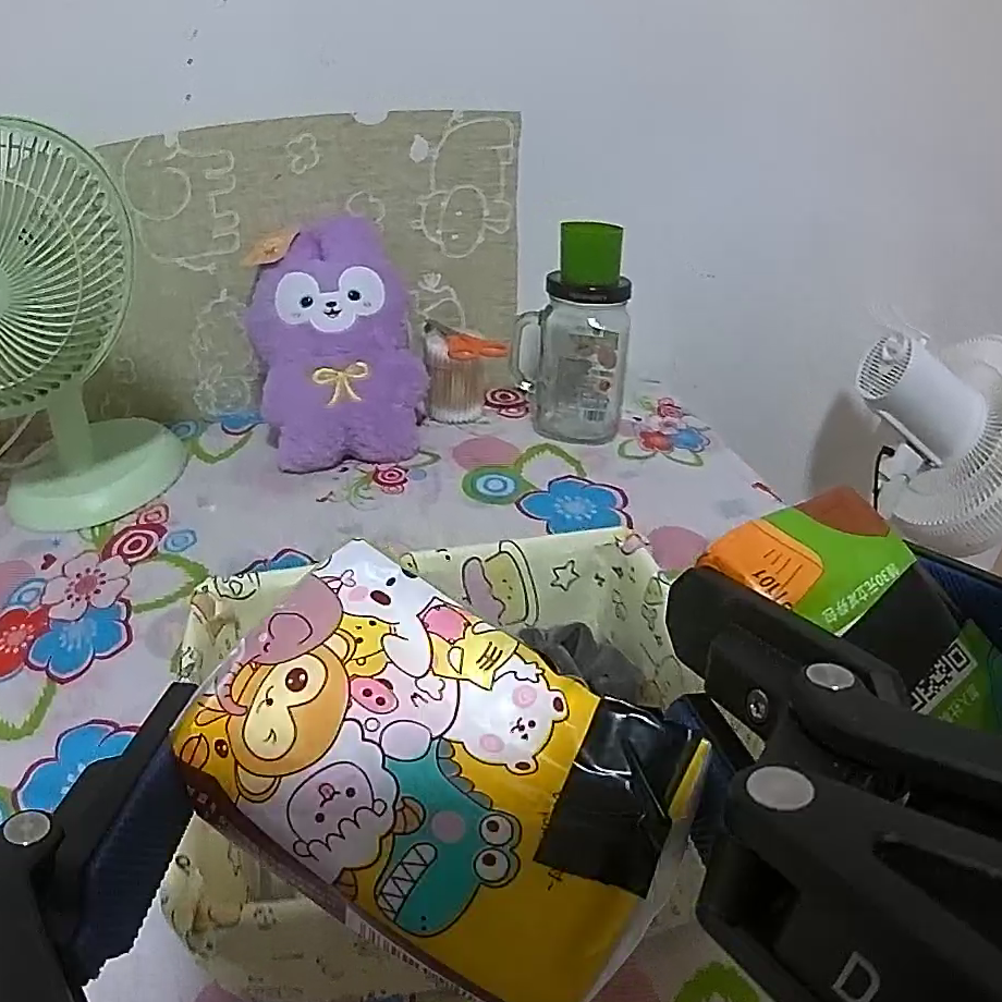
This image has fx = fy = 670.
**Listing the green pack located at (x=864, y=591) and the yellow cartoon-print soft pack located at (x=416, y=754) by position from left to right, someone accidentally reversed the order. Which ended up last, the yellow cartoon-print soft pack located at (x=416, y=754) or the green pack located at (x=864, y=591)?**
the yellow cartoon-print soft pack

**If the green pack located at (x=864, y=591) were pushed straight toward the purple plush toy, which way would it move from the camera's view, left or right?**
left

**With a depth crop keeping only points farther than some threshold, which of the purple plush toy or the yellow cartoon-print soft pack located at (x=416, y=754) could be kept while the other is removed?**
the purple plush toy

